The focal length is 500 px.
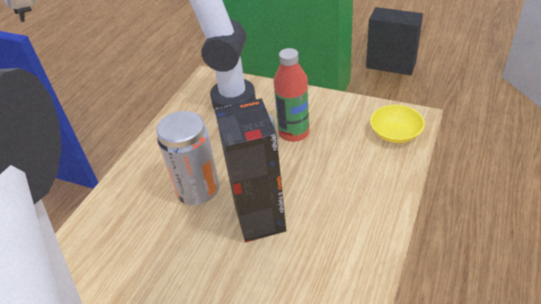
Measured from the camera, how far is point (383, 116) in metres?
0.91

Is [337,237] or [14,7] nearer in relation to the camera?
[337,237]

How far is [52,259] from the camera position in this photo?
0.38m

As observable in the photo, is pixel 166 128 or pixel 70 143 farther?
pixel 70 143

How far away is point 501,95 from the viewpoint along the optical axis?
236.8 centimetres

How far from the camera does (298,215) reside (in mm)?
777

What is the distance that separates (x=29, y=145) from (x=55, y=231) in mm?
1834

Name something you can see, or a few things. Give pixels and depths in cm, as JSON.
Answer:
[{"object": "bottle", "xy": [291, 98], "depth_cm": 83.0}, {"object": "box", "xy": [252, 168], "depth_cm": 64.7}, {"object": "jar", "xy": [188, 157], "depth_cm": 73.2}, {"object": "bowl", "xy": [397, 123], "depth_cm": 90.5}]

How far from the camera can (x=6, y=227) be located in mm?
277

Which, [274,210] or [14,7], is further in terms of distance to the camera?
[14,7]

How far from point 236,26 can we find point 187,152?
284 mm

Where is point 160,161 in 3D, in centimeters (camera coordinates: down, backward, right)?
(1.7, -89.1, -19.4)

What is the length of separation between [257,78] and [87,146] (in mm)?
1537

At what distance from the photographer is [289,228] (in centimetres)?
76.1

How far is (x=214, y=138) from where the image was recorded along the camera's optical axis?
923 millimetres

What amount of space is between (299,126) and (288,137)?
34 millimetres

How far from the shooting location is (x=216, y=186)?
0.81 meters

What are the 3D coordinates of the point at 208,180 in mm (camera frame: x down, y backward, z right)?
(45, -782, -96)
